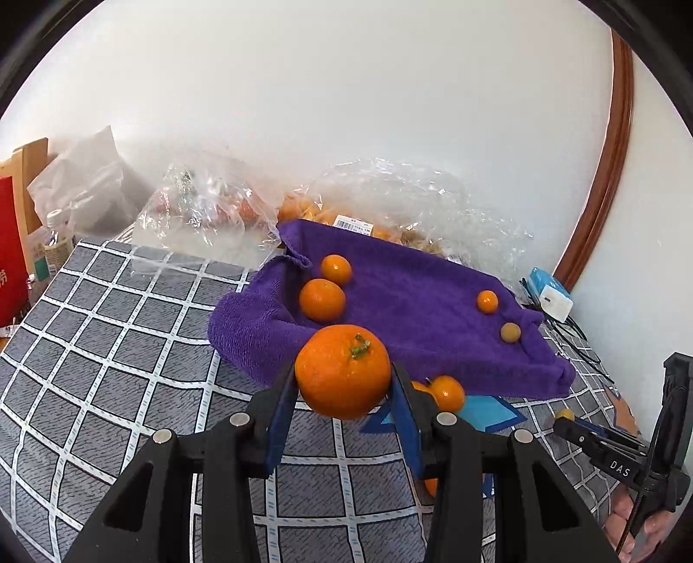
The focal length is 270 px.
- If this scene were split into depth-ordered layers for compositing, would the layer for the orange at [335, 268] sit above the layer for the fruit at [342, 366]?
- no
- Making a collage where they overlap and the real depth order is kept, which of the orange at [335, 268] or the fruit at [342, 366] goes behind?
- the orange
